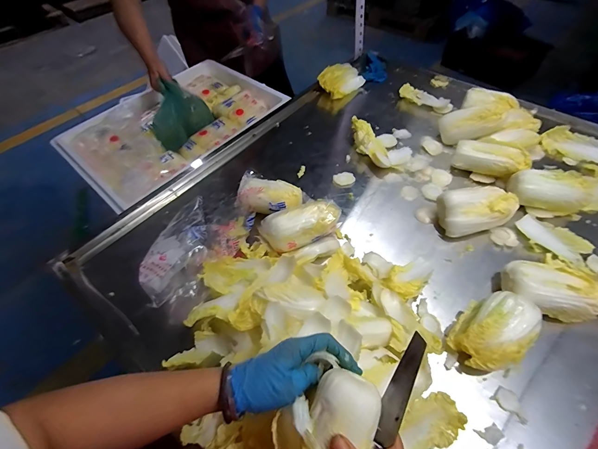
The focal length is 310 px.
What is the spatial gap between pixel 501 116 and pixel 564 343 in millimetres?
459

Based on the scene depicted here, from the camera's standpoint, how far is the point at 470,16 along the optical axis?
2.235 meters

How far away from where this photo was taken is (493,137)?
2.219ft

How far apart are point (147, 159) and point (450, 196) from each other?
2.501ft

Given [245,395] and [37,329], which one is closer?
[245,395]

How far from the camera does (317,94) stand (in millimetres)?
918

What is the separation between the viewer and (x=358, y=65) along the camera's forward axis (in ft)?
3.342

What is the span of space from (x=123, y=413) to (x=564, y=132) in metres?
0.974

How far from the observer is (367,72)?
0.947 metres

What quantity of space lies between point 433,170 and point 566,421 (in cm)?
47.8

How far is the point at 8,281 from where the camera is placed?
1.431m

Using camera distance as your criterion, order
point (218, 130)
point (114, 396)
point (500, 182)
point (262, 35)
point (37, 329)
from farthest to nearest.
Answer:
point (37, 329) > point (262, 35) > point (218, 130) > point (500, 182) > point (114, 396)

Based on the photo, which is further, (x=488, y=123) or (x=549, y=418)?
(x=488, y=123)

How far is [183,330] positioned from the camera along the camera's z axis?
57.3cm

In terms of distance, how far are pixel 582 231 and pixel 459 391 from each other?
41.7 centimetres

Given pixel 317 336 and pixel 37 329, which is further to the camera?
pixel 37 329

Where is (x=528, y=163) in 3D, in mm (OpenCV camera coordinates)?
(471, -124, 629)

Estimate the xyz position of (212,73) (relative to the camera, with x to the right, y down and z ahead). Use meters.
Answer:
(-0.320, -0.555, 1.127)

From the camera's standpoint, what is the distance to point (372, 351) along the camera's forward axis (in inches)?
17.91

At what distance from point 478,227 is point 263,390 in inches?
19.27

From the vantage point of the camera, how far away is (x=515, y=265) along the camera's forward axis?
50.2cm

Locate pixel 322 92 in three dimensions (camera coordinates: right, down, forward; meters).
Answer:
(0.071, -0.398, 0.924)

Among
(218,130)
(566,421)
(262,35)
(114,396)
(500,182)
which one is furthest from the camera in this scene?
(262,35)
